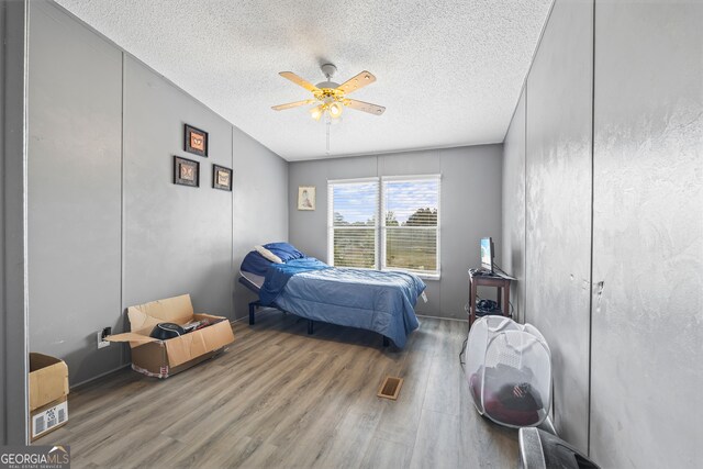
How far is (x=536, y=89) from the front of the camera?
221 cm

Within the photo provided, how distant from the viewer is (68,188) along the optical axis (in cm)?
220

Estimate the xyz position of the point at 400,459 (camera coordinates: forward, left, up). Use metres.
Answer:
(1.60, -0.28, -1.29)

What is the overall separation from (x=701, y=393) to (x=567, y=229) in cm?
102

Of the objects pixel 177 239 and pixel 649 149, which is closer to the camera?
pixel 649 149

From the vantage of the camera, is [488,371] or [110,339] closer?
[488,371]

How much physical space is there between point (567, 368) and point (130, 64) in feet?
13.7

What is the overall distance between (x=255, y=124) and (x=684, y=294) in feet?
13.8

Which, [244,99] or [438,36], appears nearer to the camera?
[438,36]

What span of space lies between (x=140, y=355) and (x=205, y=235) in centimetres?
150

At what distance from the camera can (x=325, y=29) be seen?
2.08m

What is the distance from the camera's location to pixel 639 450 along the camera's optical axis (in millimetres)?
894

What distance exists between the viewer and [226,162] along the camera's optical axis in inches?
152

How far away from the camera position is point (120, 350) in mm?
2562

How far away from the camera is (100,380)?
2.36 meters

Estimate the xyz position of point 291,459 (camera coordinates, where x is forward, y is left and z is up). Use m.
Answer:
(1.58, 0.34, -1.28)

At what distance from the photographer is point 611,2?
110 centimetres

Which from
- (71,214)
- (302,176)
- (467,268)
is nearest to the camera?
(71,214)

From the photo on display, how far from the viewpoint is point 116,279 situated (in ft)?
8.36

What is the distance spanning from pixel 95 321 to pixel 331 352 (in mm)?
2148

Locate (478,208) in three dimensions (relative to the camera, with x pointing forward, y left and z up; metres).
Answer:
(4.32, -1.97, 0.41)

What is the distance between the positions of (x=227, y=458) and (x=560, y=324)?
207 cm

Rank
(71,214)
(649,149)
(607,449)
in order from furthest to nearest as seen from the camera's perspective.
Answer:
(71,214) > (607,449) > (649,149)
